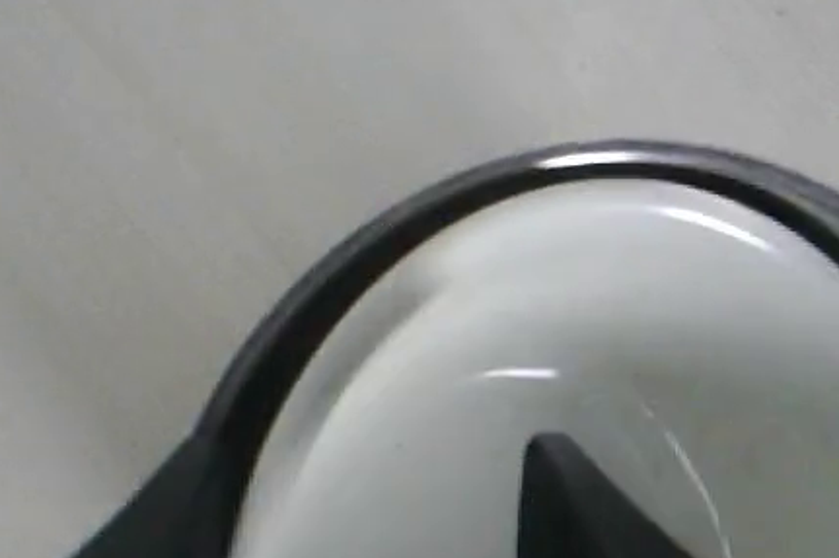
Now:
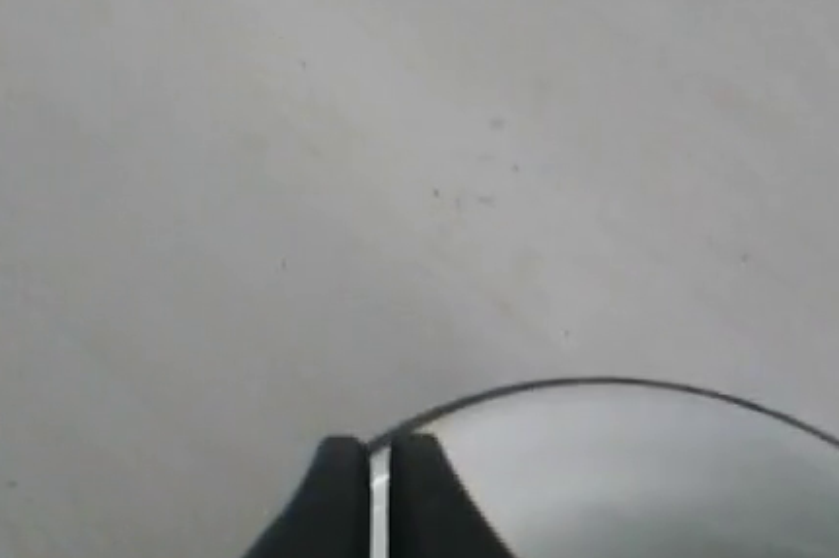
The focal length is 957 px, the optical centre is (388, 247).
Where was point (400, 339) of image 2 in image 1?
[405, 38]
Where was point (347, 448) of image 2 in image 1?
on the gripper
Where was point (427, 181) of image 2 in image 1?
out of view
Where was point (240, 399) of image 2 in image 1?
[219, 76]
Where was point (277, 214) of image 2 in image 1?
out of view
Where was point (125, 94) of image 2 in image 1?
out of view
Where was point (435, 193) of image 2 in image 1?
out of view
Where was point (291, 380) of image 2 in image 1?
[279, 64]
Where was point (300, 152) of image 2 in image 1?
out of view
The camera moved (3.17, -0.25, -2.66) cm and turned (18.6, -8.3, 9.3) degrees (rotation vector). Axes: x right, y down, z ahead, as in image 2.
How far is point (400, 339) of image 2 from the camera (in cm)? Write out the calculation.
In image 1: (405, 38)
Lens distortion: small
Corrected for the turn = (405, 38) rotated by (-18.6, 8.3, -9.3) degrees = (535, 340)
Parallax in x = 535 − 400 = 135 px
Pixels from centre = 535 − 388 = 147 px
Depth = (focal length × move right − pixels from centre × move ahead) / parallax = (957 × 3.17 − 147 × (-2.66)) / 135 = (3033.69 − (-391.02)) / 135 = 3424.71 / 135 = 25.4 cm
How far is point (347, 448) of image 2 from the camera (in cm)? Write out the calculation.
In image 1: it moves with the camera, so can't triangulate
Estimated depth ≈ 11.2 cm
